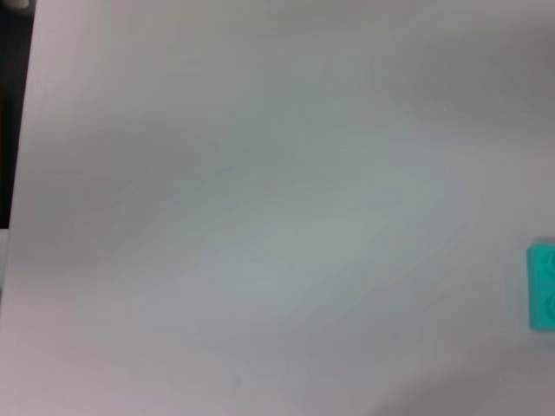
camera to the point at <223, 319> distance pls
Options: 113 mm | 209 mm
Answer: 209 mm
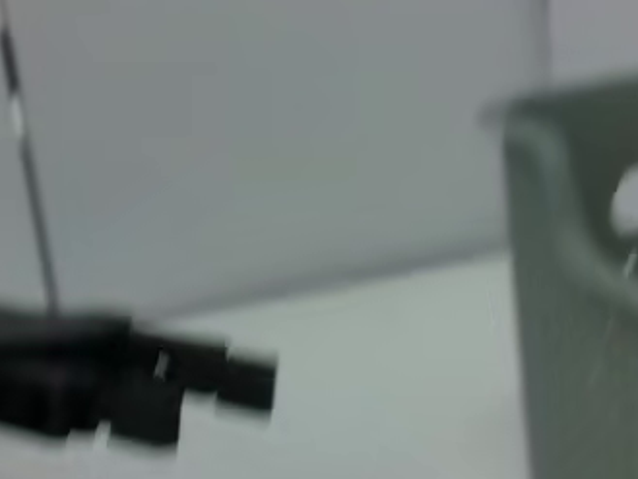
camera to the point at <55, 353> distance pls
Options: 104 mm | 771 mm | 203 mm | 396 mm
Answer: 396 mm
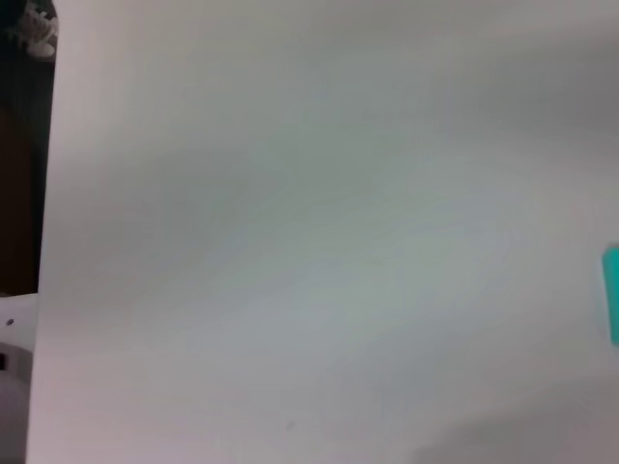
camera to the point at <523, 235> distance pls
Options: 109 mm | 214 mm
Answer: 214 mm
